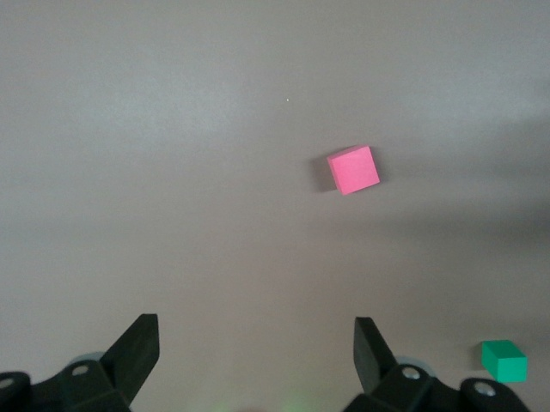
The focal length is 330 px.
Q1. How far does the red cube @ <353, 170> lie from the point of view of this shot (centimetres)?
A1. 50.7 cm.

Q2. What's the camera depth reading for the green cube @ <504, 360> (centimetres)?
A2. 58.0 cm.

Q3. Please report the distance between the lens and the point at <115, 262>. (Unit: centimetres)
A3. 61.8 cm.

